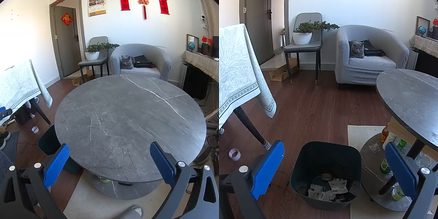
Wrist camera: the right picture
- Measure the width of the grey cat seen at [356, 49] from the image. Report lengths in cm.
- 12.8 cm
- distance camera the grey cat seen at [356, 49]
Report lengths in cm.
- 108.1 cm
